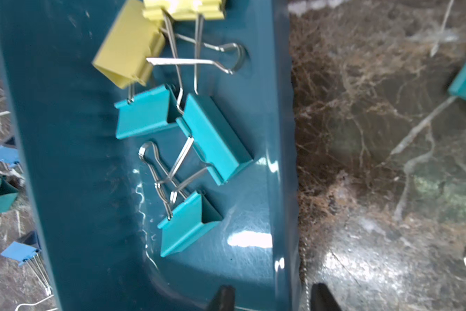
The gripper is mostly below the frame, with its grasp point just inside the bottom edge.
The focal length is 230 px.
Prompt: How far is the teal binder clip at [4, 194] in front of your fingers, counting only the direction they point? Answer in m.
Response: Approximately 0.168 m

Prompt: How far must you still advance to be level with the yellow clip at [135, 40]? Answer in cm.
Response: Approximately 9.1 cm

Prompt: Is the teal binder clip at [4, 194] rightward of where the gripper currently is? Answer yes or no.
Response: No

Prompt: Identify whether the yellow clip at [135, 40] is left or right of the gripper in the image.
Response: Left

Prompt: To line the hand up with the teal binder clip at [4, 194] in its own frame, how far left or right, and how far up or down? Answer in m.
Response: Left: 0.314 m, down: 0.064 m

